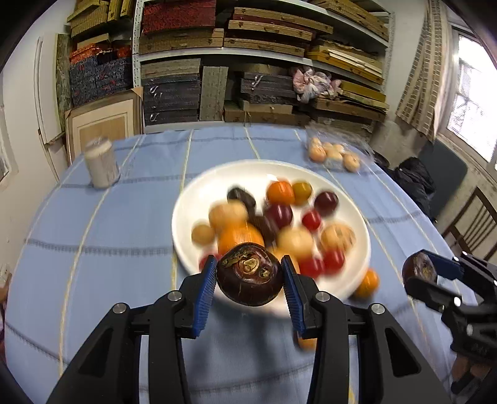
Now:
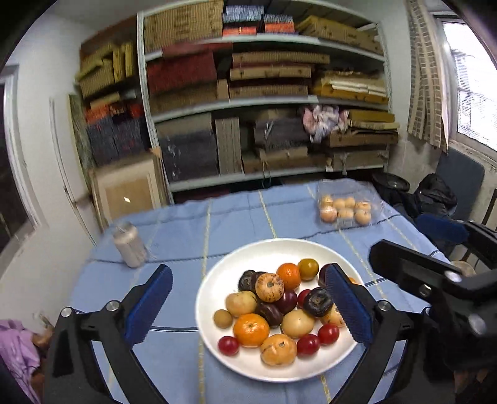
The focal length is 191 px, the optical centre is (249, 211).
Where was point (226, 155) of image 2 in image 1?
[208, 101]
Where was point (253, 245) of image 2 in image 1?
[240, 163]
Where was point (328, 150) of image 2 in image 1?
[313, 112]
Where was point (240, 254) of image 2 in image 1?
[225, 172]
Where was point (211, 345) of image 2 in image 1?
[190, 263]
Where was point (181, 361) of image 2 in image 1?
[148, 292]
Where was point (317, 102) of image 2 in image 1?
[311, 65]
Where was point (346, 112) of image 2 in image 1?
[338, 81]
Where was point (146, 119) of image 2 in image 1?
[132, 59]
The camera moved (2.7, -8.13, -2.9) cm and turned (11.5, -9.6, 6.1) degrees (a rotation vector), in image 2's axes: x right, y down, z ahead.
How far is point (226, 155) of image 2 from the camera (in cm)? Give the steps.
In image 1: (208, 101)
Lens distortion: too large to triangulate
Estimated depth ≈ 128.6 cm
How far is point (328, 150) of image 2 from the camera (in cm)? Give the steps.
In image 1: (313, 112)
Lens distortion: too large to triangulate
Estimated depth ≈ 125.7 cm
